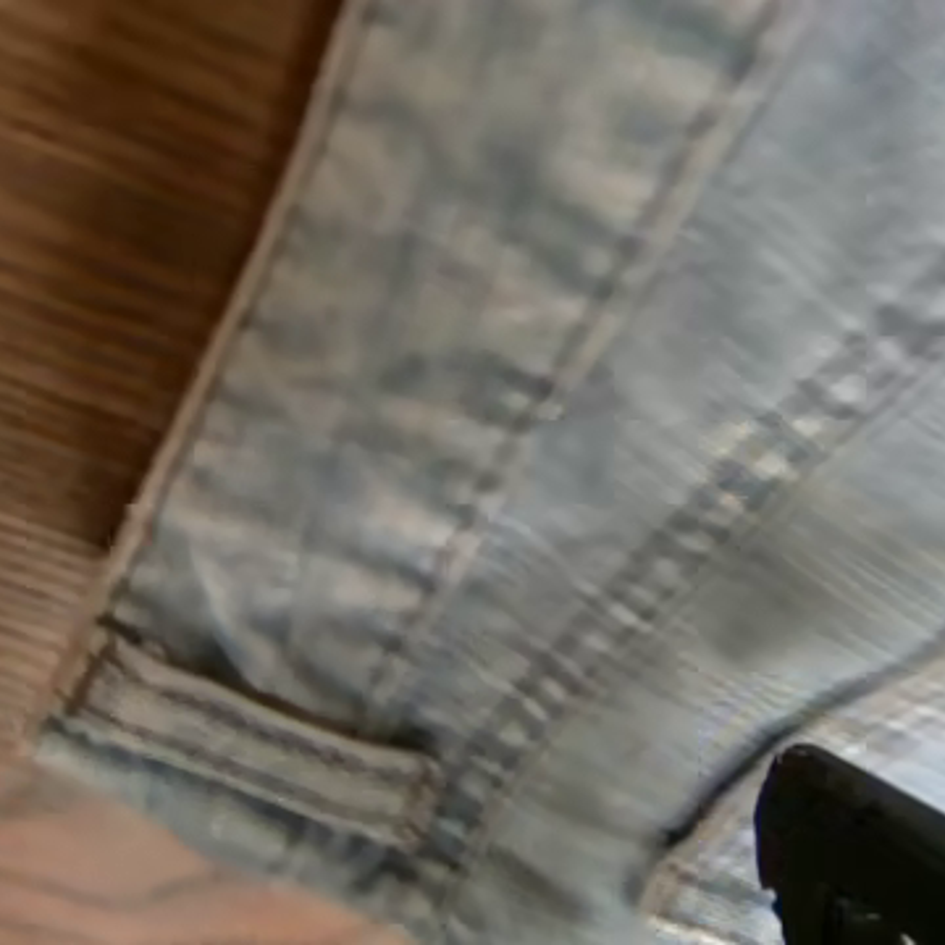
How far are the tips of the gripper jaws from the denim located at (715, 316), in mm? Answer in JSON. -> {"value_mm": 68}
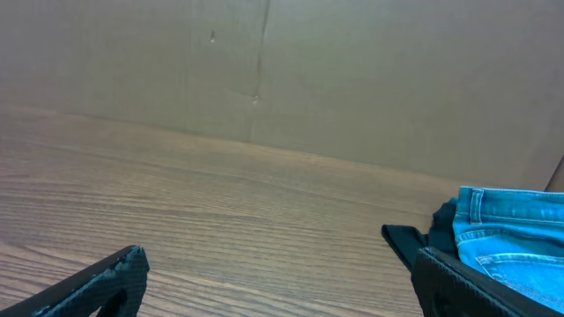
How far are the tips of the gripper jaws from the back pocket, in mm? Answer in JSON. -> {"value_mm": 393}
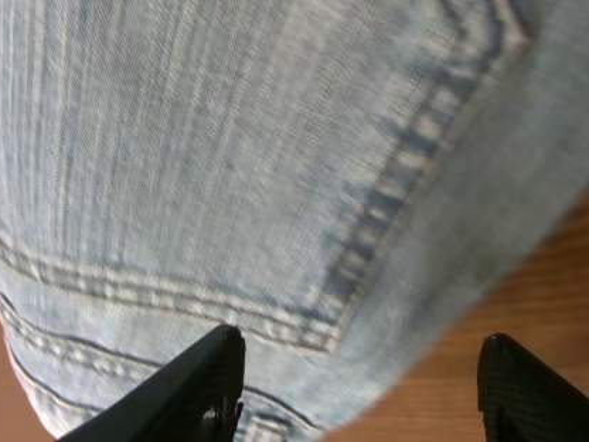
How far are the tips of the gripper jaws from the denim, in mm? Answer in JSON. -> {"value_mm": 68}
